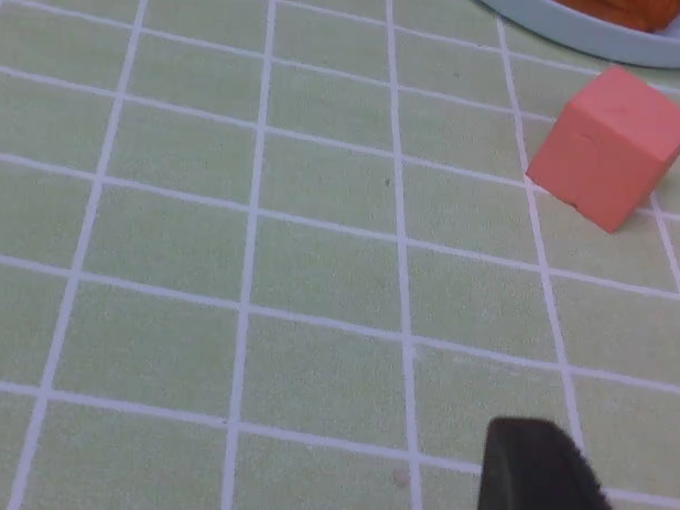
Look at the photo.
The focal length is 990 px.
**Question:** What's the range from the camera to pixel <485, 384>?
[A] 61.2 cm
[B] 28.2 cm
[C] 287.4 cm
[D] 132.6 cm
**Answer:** B

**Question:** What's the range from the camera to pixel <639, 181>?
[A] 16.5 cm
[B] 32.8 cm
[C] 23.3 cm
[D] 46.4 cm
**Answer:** B

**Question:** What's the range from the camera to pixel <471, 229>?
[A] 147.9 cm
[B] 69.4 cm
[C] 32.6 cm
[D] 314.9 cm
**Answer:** C

